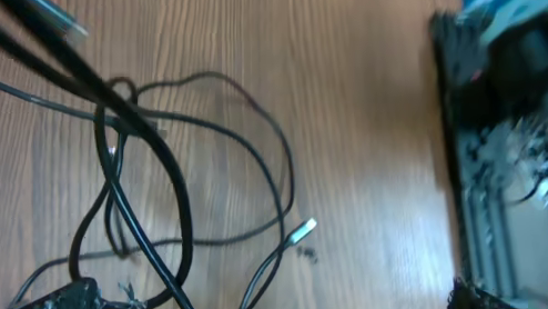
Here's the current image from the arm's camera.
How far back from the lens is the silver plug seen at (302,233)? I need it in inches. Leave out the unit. 15.8
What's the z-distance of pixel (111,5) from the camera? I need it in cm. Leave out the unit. 45.3
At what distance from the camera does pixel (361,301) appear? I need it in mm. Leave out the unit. 389
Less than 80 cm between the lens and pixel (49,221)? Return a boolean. true
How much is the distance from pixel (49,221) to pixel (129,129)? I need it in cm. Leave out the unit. 12.5
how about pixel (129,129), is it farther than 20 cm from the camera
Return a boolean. true
